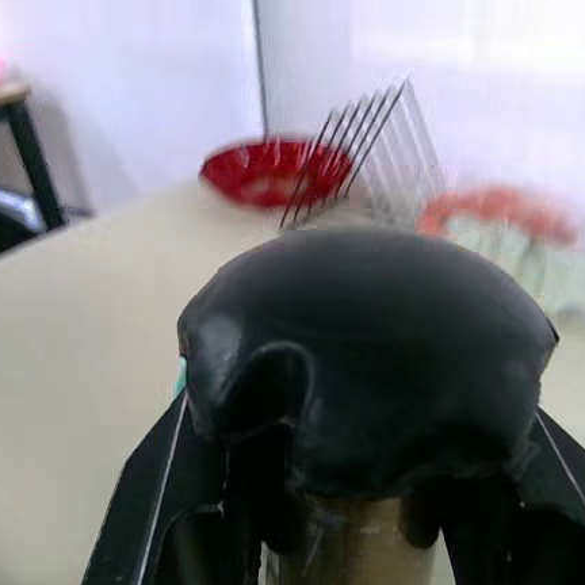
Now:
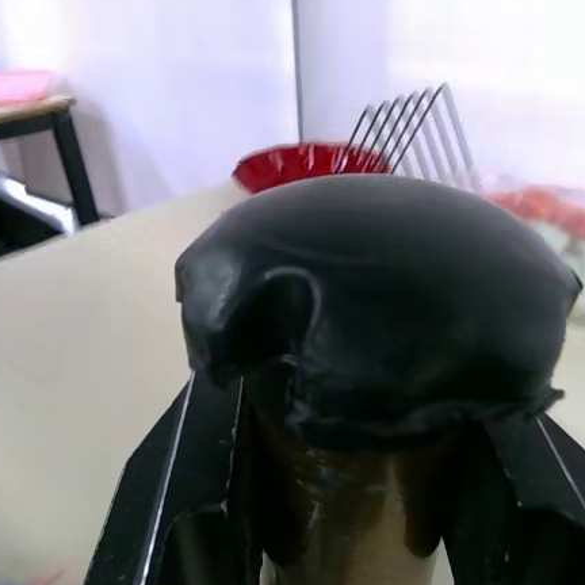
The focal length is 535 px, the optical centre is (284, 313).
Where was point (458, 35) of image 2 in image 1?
[419, 35]
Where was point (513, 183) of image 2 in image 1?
[475, 183]
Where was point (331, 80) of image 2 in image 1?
[294, 76]
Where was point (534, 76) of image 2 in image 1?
[493, 77]
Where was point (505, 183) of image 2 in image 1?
[468, 184]
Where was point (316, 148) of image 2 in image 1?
[282, 144]
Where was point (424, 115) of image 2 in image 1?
[387, 116]
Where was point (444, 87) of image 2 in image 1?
[407, 85]
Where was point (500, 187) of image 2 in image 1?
[463, 188]
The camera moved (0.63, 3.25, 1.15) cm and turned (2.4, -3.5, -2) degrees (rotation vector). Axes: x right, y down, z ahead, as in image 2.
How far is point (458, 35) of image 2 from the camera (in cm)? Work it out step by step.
In image 1: (419, 35)
Lens distortion: small
Without the rotation = (419, 35) rotated by (-2.4, 3.5, 2) degrees = (460, 64)
Disparity in y = 64 - 35 = 29 px
Pixels from centre = 64 - 313 = -249 px
Depth = (focal length * move down - pixels from centre * move ahead) / disparity = (535 * 3.25 - (-249) * 1.15) / 29 = (1738.75 - (-286.35)) / 29 = 2025.1 / 29 = 69.8 cm
